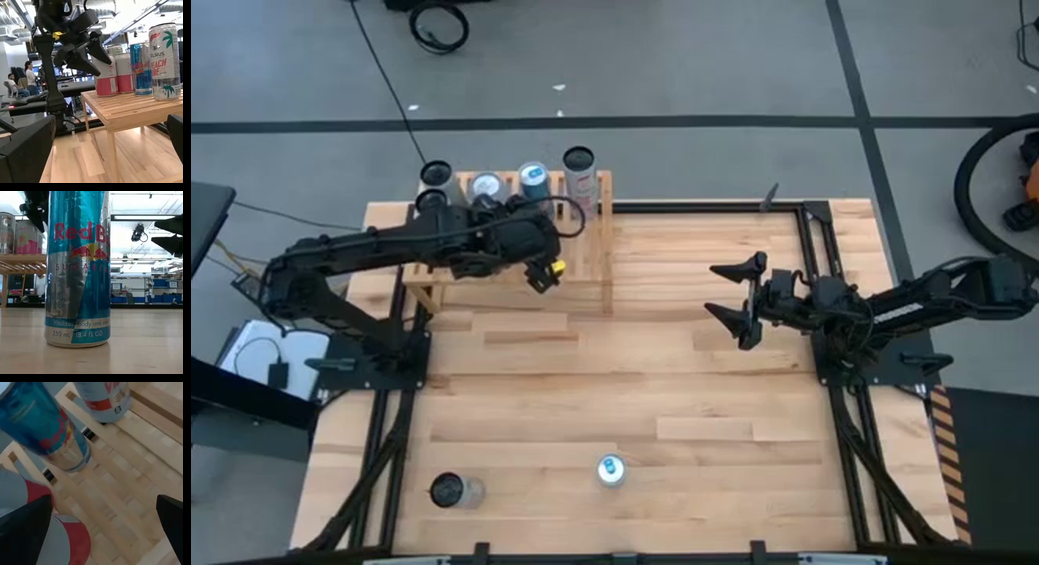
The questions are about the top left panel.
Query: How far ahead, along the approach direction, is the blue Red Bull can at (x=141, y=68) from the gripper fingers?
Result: 31.4 cm
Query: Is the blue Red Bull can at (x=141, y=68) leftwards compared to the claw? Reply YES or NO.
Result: NO
